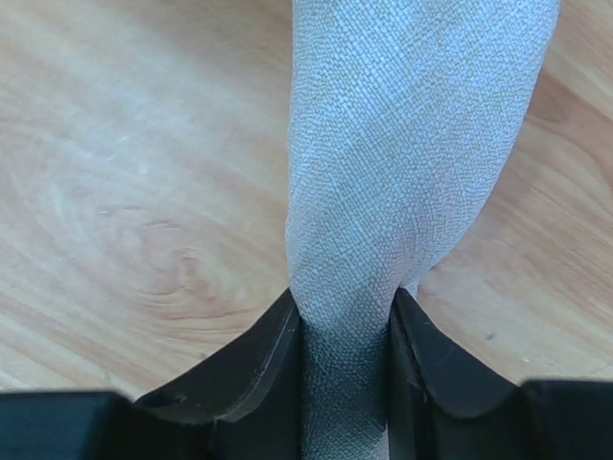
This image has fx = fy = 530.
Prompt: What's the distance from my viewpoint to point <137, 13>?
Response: 14.6 cm.

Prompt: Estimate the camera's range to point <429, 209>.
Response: 11.7 cm.

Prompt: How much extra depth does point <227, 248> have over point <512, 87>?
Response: 4.7 cm.

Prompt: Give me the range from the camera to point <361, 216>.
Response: 11.3 cm.

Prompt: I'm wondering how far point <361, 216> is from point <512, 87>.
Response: 4.4 cm.

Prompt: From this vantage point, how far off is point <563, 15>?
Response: 14.5 cm.

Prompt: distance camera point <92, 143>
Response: 15.4 cm.

